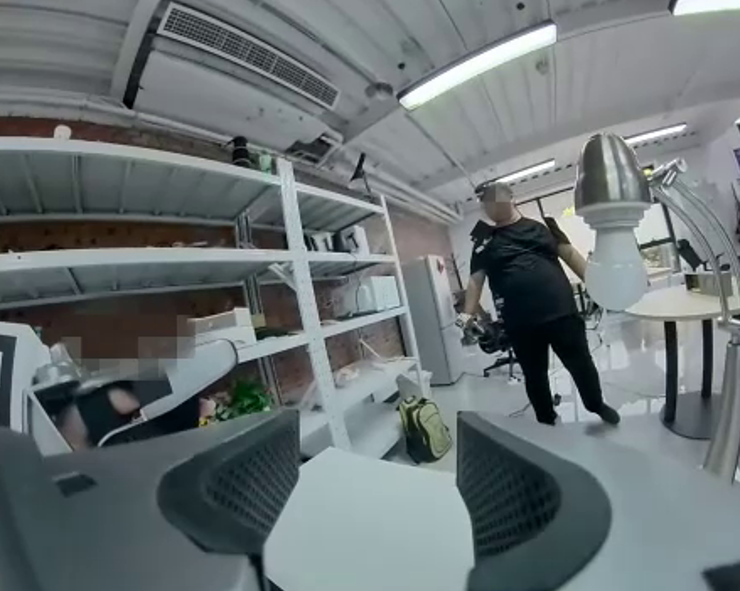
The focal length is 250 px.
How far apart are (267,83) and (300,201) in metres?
0.86

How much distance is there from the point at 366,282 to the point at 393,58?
5.789ft

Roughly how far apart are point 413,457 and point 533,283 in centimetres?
136.7

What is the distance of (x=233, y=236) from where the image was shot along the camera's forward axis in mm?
1639

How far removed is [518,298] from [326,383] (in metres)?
1.13

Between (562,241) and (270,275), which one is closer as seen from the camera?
(562,241)

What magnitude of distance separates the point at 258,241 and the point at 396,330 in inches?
75.45

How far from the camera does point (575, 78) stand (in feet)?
5.41

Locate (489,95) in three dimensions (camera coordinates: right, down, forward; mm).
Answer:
(1194, -2014, 2011)

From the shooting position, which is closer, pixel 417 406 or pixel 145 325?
pixel 145 325

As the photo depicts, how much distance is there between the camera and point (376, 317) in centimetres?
172.2

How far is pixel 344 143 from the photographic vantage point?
2228mm

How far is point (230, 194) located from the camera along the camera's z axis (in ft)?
4.13

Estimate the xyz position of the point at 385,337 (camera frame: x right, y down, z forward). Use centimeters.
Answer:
(16.9, 47.7, 286.4)

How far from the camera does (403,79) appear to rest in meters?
1.76

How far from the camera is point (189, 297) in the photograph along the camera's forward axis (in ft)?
4.49

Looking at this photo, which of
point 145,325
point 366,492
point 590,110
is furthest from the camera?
point 590,110

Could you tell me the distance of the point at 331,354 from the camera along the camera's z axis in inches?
86.66

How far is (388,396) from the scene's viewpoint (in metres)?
2.65

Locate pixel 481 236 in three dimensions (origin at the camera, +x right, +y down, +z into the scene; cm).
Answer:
(68.4, -36.1, 147.2)

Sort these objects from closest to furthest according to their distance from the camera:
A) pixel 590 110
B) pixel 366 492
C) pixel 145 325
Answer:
pixel 366 492
pixel 145 325
pixel 590 110

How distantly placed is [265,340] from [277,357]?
78.0 centimetres

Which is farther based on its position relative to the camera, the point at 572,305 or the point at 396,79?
the point at 396,79
